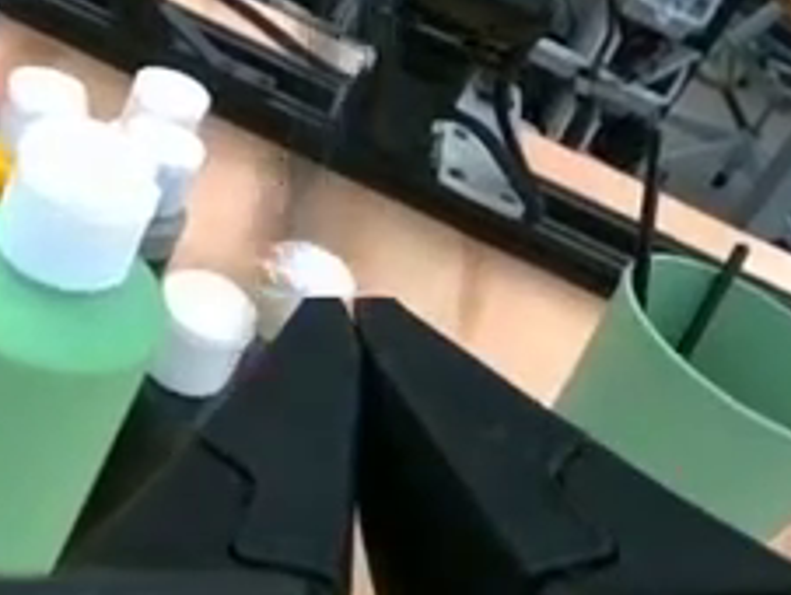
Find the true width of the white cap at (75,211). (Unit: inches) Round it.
The breadth of the white cap at (75,211) is about 1 inch.

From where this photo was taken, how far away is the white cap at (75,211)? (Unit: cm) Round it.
The white cap at (75,211) is at a depth of 20 centimetres.

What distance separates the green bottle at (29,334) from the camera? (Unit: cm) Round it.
The green bottle at (29,334) is at a depth of 20 centimetres.

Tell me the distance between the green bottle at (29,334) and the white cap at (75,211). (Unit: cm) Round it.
Taking depth into account, the green bottle at (29,334) and the white cap at (75,211) are 2 centimetres apart.

